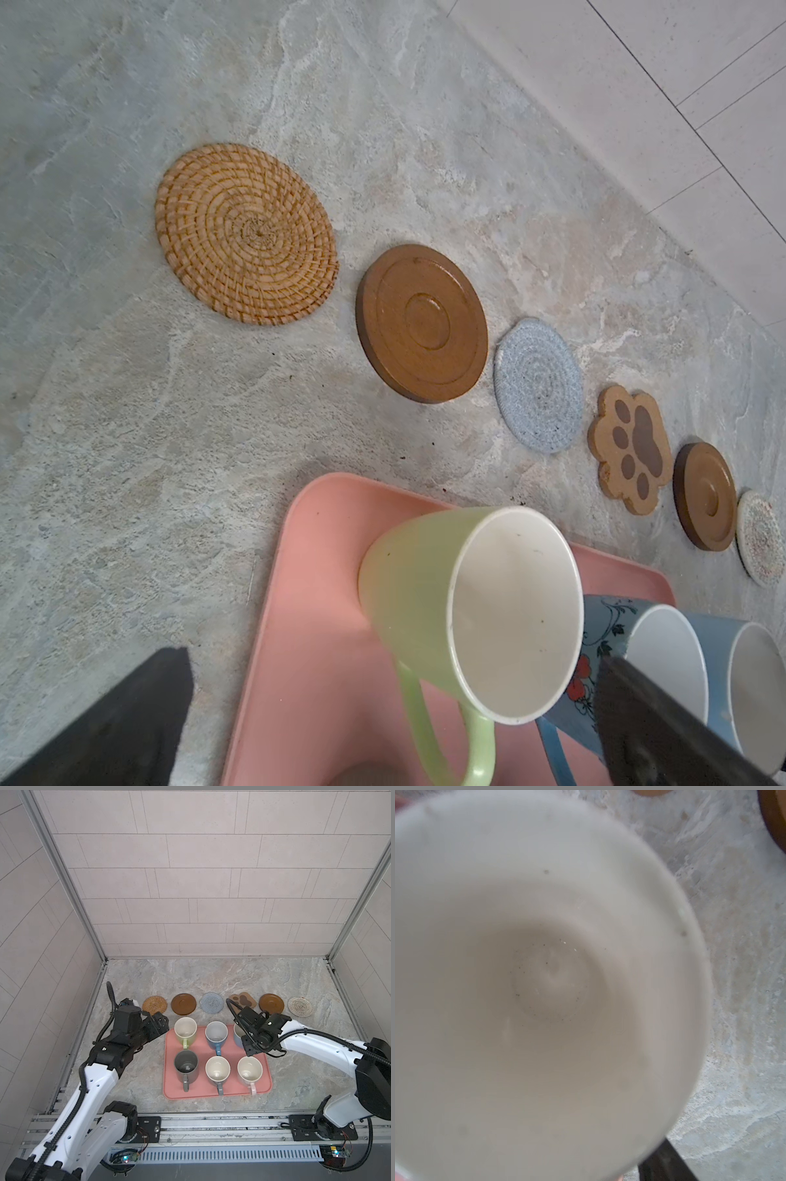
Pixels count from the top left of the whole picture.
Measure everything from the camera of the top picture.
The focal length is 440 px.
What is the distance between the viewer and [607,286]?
0.471 metres

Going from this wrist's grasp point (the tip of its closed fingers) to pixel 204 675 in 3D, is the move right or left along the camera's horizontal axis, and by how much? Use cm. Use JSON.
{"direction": "left", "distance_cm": 9.3}

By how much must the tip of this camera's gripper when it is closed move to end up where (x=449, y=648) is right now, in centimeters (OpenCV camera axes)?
(2.2, 3.7, 7.6)

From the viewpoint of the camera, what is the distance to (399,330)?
0.309m

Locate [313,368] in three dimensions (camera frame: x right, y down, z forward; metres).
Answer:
(-0.050, -0.013, 0.279)

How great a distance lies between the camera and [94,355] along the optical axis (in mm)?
220

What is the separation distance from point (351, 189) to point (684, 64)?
15.07 inches

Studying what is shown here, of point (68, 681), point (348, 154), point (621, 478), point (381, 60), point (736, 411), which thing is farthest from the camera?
point (736, 411)

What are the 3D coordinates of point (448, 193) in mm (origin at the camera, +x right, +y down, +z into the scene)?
(46, -155, 376)

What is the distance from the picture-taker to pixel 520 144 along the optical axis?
0.442 meters

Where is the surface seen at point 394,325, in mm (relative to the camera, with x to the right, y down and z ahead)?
(1, -43, 307)

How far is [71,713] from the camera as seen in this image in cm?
18.5

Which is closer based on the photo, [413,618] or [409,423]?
[413,618]

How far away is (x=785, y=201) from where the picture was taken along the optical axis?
21.44 inches

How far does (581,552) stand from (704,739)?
1.054ft

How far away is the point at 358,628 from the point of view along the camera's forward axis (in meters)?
0.254

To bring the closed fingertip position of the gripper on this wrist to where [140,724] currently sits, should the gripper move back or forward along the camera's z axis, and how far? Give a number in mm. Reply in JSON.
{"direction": "back", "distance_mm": 20}

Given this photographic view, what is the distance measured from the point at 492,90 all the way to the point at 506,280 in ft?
0.605

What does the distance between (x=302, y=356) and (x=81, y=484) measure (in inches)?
5.10

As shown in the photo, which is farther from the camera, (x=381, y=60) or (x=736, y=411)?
(x=736, y=411)

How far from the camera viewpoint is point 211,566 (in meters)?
0.225

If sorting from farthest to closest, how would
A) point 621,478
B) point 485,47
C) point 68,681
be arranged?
point 485,47 > point 621,478 > point 68,681

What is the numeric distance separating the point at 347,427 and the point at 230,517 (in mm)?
85

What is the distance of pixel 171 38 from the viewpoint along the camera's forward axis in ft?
0.915

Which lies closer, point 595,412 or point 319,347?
point 319,347

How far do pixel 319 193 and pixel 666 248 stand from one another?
473 mm

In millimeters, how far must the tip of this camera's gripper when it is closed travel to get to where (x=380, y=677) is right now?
193
